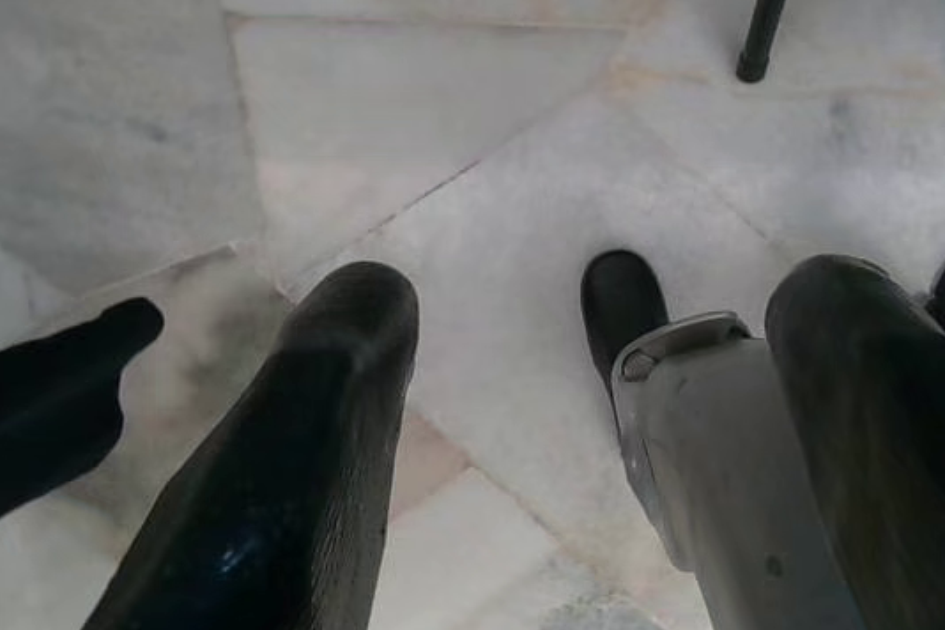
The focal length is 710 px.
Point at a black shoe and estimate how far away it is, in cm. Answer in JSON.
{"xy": [622, 299], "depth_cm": 57.1}
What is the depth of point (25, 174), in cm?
61.2
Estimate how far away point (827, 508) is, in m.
0.084
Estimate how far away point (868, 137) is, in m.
0.581
